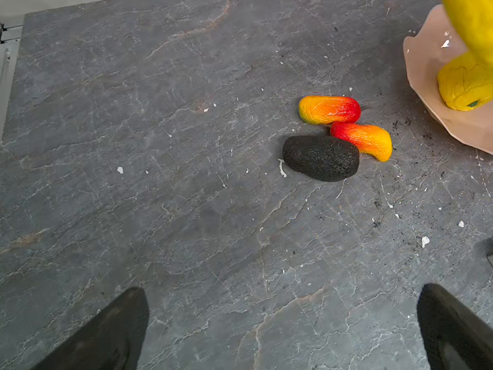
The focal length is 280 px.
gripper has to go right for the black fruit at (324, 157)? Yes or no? yes
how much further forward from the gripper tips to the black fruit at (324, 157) 22.6 cm from the fingertips.
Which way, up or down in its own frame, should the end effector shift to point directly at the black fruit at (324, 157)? Go down.
